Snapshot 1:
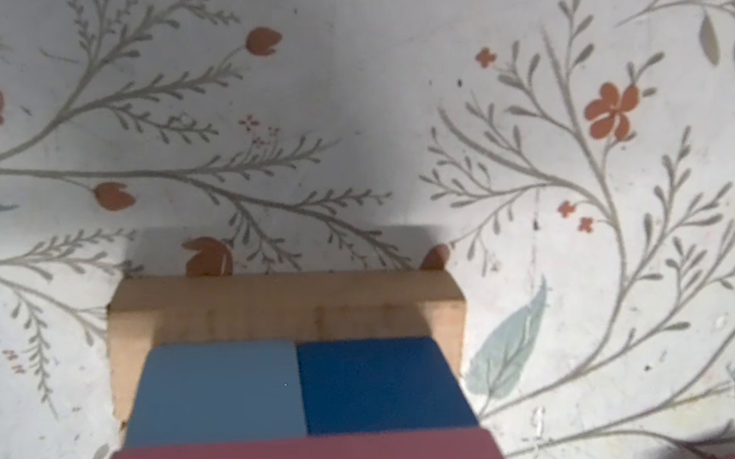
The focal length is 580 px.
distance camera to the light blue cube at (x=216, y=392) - 4.1 inches
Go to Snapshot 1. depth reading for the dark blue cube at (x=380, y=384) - 4.4 inches
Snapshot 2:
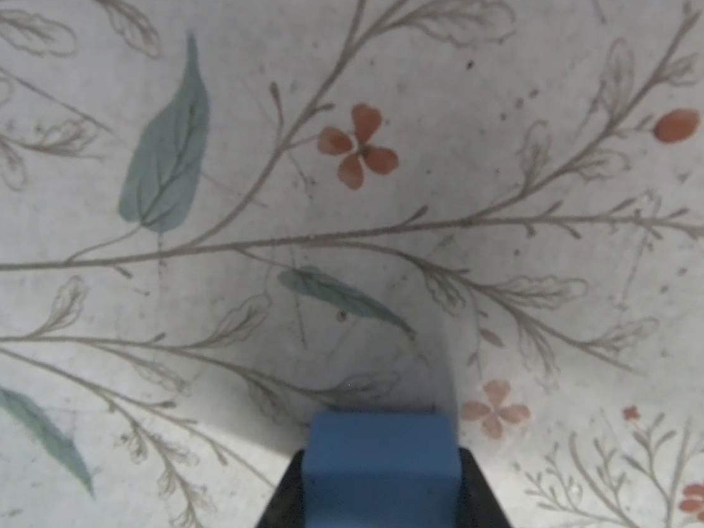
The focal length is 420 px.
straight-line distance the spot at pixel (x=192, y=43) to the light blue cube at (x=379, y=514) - 3.5 inches
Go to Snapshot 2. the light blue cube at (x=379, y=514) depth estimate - 3.4 inches
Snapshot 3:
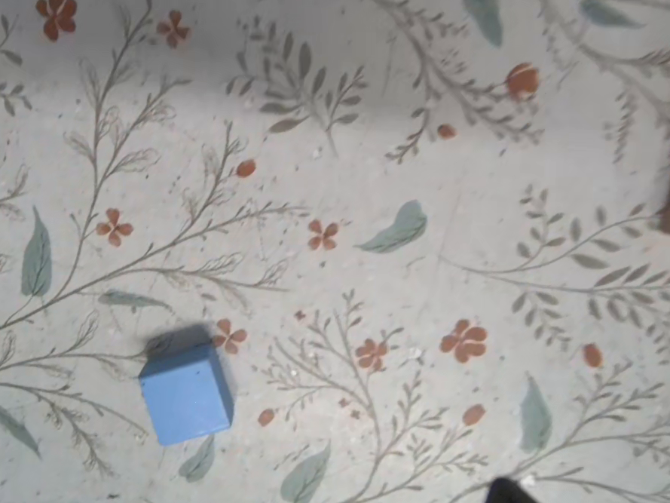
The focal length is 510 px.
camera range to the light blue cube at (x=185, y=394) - 7.6 inches
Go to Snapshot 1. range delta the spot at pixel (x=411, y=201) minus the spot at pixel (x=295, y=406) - 1.2 inches
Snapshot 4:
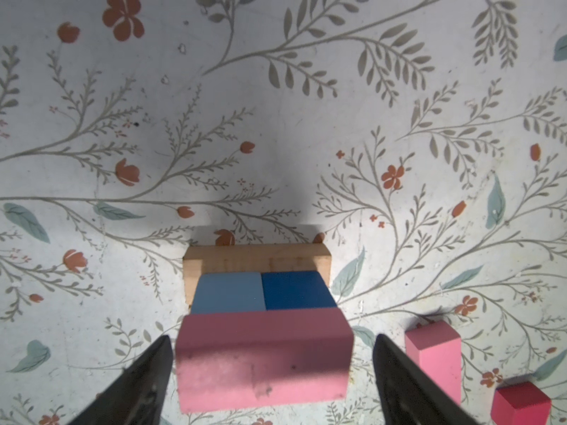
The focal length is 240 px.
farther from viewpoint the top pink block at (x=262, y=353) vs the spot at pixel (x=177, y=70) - the spot at pixel (x=177, y=70)
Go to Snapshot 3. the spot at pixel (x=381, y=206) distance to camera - 8.0 inches
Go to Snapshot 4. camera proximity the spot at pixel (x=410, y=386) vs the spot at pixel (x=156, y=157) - the spot at pixel (x=410, y=386)
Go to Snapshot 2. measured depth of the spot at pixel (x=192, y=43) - 2.9 inches
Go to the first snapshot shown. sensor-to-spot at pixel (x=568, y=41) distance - 5.0 inches
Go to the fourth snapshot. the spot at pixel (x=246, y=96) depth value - 4.4 inches
